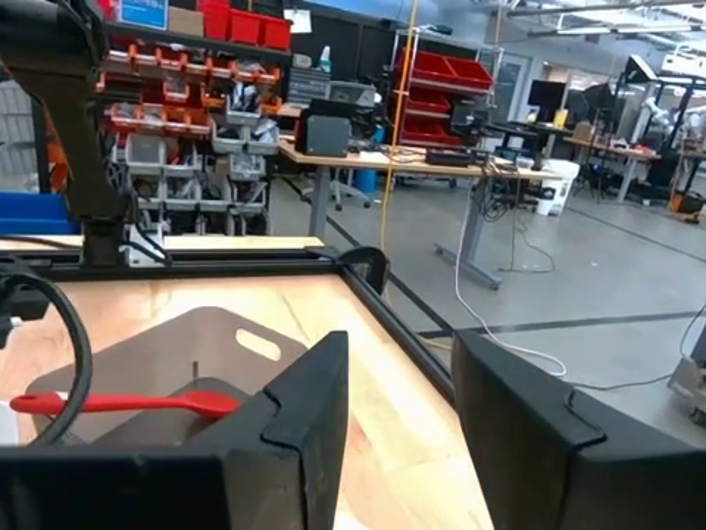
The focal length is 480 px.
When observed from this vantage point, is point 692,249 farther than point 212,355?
Yes

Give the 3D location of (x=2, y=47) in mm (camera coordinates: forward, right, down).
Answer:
(393, -291, -180)

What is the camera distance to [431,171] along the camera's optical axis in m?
2.720

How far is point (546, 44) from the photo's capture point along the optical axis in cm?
567.7

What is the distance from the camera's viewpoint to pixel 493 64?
566.3 cm

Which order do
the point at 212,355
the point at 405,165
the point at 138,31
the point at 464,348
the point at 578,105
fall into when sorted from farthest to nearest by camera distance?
the point at 578,105
the point at 405,165
the point at 138,31
the point at 212,355
the point at 464,348

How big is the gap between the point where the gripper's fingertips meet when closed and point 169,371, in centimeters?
42.0

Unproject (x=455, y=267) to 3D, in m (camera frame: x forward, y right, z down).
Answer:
(3.530, 0.754, 0.017)

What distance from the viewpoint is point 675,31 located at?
210.42 inches

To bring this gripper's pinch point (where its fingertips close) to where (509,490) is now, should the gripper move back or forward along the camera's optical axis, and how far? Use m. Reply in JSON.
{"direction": "back", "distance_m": 0.033}

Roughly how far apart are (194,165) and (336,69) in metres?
3.490

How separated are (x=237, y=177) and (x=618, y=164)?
18.076 feet

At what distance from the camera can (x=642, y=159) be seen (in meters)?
5.959

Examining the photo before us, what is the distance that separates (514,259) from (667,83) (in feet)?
11.783

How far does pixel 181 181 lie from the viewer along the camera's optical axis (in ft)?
7.702

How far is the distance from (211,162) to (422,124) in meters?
3.325

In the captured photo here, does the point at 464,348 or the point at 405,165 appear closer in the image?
the point at 464,348

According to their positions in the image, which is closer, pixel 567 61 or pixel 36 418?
pixel 36 418

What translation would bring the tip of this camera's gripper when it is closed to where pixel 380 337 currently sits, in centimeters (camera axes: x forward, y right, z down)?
(54.0, 2.6, 8.0)

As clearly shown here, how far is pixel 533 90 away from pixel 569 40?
0.822 meters

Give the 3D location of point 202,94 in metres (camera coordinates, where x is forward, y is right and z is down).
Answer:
(2.240, -0.710, -0.798)

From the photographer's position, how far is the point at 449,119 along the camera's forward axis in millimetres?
5125

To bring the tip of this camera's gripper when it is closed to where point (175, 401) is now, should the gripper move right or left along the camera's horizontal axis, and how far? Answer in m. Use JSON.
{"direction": "left", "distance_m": 0.164}

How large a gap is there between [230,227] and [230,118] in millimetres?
551

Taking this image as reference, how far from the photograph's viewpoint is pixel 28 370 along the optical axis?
483mm

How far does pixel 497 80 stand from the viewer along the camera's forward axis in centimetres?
572.4

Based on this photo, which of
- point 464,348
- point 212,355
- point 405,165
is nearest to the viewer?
point 464,348
